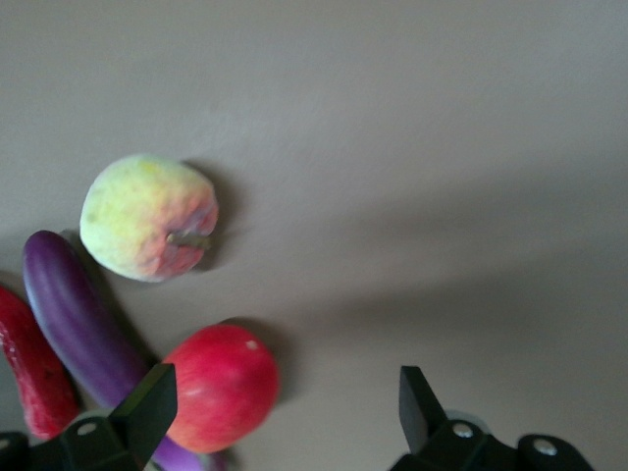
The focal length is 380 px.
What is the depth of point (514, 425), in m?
0.27
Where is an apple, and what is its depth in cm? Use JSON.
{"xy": [222, 387], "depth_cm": 22.2}
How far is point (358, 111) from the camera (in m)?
0.25
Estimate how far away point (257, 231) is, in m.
0.27
